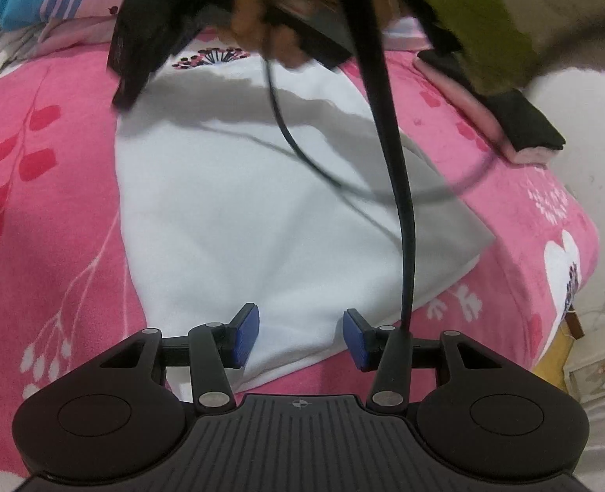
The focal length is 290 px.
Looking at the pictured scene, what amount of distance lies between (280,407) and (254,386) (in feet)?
0.33

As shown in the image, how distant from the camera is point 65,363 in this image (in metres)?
0.13

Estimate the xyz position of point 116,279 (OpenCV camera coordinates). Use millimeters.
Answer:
(-122, 22, 166)

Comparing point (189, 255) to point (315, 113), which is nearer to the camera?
point (189, 255)

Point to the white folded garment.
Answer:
[260,207]

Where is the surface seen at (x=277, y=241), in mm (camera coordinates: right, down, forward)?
(-15, -3, 178)

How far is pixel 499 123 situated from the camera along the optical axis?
0.37 metres

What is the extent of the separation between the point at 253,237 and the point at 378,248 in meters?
0.08

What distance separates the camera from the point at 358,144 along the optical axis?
0.762ft

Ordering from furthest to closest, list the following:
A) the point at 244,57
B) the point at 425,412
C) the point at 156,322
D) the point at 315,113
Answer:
the point at 244,57, the point at 315,113, the point at 156,322, the point at 425,412

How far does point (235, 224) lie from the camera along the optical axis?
175 millimetres

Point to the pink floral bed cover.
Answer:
(45,222)

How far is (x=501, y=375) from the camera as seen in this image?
2.42 inches

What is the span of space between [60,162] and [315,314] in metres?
0.25

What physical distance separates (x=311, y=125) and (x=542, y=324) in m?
0.32

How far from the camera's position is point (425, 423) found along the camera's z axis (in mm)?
51

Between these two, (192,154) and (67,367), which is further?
(192,154)

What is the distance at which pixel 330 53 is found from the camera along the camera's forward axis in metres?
0.15

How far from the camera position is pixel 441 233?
0.20m
